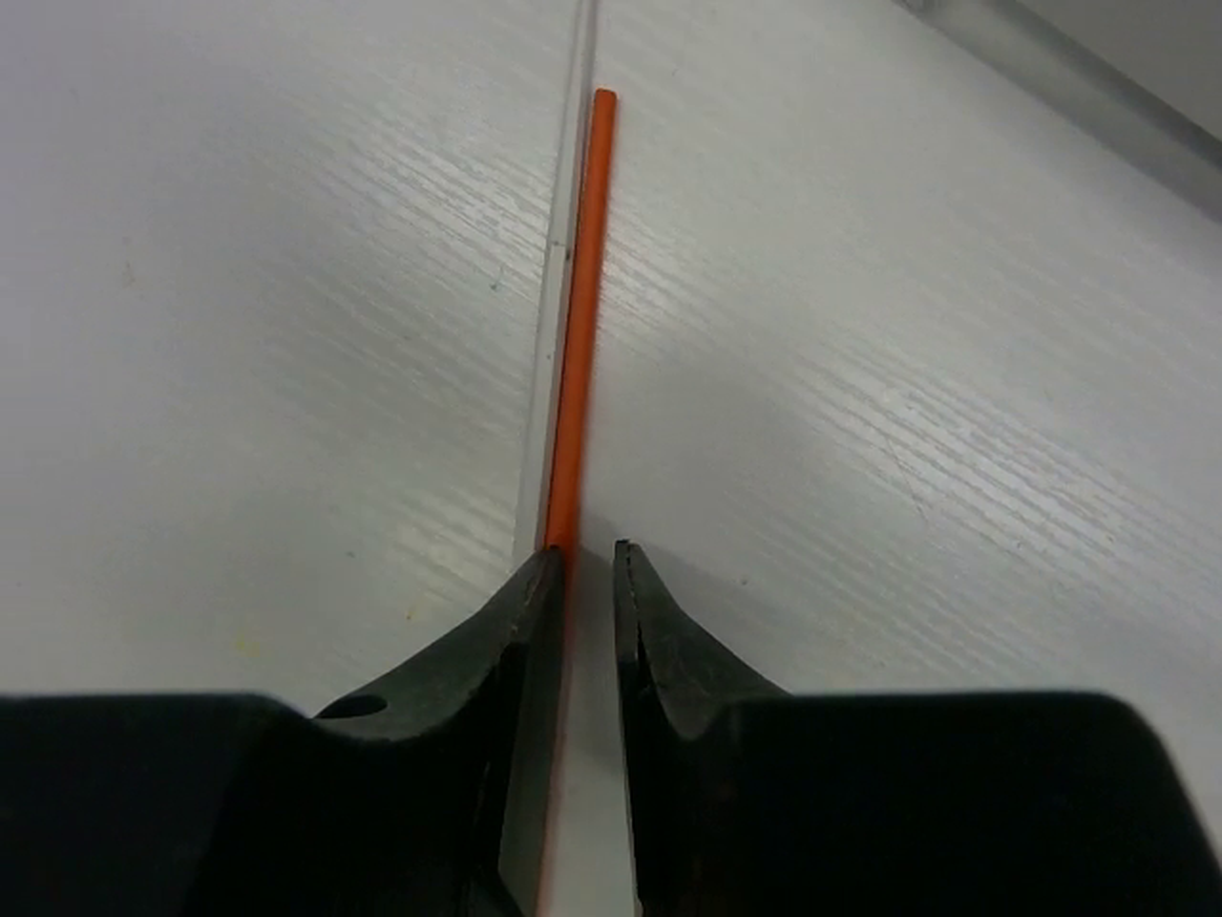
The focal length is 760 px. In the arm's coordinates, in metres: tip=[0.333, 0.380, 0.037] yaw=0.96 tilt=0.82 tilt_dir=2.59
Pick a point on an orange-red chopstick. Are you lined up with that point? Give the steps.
Orange-red chopstick: at (562, 533)
Going straight down, the gripper lands at: (592, 553)
Error right in the picture ≈ -0.006 m
Error up in the picture ≈ 0.005 m
Picture right, in the arm's axes = (cos(yaw), sin(yaw)) = (cos(0.96), sin(0.96)) = (0.574, 0.819)
Picture up, in the arm's axes = (-sin(yaw), cos(yaw)) = (-0.819, 0.574)
Move = error right × picture right + error up × picture up = -0.006 × (0.574, 0.819) + 0.005 × (-0.819, 0.574) = (-0.008, -0.002) m
New position = tip + move = (0.333, 0.380) + (-0.008, -0.002) = (0.325, 0.378) m
Length of the move = √((-0.008)² + (-0.002)²) = 0.008 m
Lined up (within 0.02 m)? 0.008 < 0.02, so yes
